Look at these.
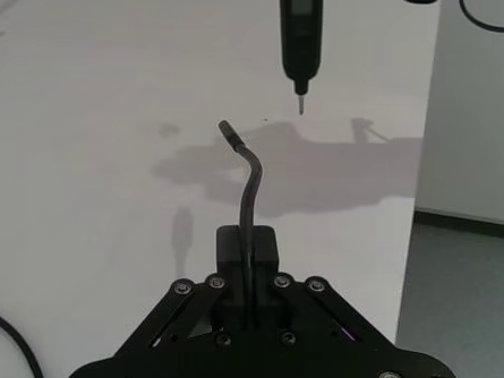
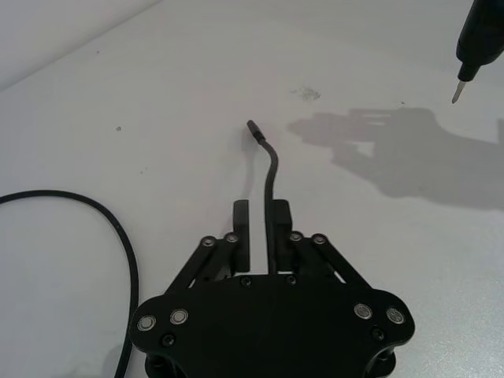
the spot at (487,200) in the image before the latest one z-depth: 1224 millimeters
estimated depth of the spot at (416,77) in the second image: 322 millimeters
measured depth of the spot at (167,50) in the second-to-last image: 502 millimeters
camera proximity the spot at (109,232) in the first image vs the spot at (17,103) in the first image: the spot at (109,232) in the first image
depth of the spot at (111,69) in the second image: 375 millimeters
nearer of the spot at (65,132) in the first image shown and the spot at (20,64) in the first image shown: the spot at (65,132) in the first image shown
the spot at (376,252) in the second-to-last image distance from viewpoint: 319 millimeters
